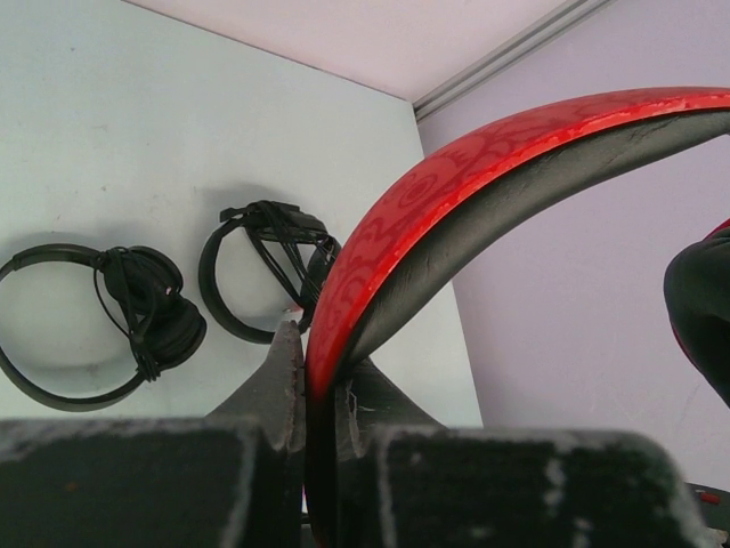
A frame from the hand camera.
What's the camera's distance to the spot at (625,120) in mm? Answer in JSON.
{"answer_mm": 92}

Based on this photo, what's the distance between the spot at (561,402) and the spot at (136,119) in mm? Answer in JSON.
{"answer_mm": 733}

Hey, which is nearer the camera, the spot at (136,119) or the spot at (561,402)? Answer in JSON.
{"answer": "spot at (136,119)"}

Estimate how far from the lens the spot at (649,133) is. Give it in mm. Answer in JSON.
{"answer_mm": 94}

Distance from camera to the spot at (561,55) minus distance to the spot at (227,251): what is it in mm? Answer in JSON.
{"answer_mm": 221}

What's the depth of the spot at (476,200) in this frame in mm? Answer in JSON.
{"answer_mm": 93}

